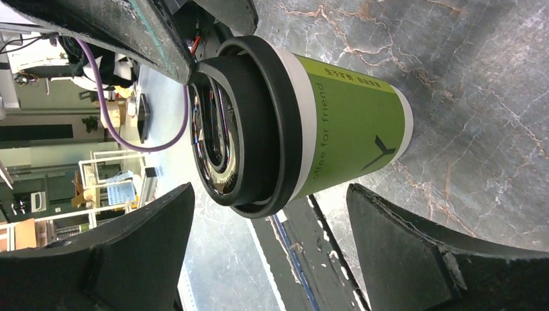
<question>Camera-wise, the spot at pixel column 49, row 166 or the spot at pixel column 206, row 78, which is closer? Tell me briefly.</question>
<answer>Closer: the spot at pixel column 206, row 78</answer>
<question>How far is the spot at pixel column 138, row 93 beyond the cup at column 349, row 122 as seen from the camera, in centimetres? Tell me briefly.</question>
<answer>Roughly 71.8 cm.</answer>
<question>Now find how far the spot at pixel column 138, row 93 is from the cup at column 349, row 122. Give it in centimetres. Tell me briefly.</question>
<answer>About 85.7 cm.</answer>
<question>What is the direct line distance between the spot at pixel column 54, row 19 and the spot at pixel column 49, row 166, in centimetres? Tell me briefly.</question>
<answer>~536.1 cm</answer>
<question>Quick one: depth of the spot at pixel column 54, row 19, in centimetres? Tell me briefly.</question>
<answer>It's about 12.2 cm away.</answer>
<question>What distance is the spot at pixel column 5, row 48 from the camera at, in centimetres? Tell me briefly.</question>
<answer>Depth: 63.4 cm.</answer>
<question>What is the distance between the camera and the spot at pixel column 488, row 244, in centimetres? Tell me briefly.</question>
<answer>7.3 cm from the camera.</answer>
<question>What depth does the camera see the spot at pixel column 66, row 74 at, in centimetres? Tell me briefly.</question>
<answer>It's about 117.6 cm away.</answer>
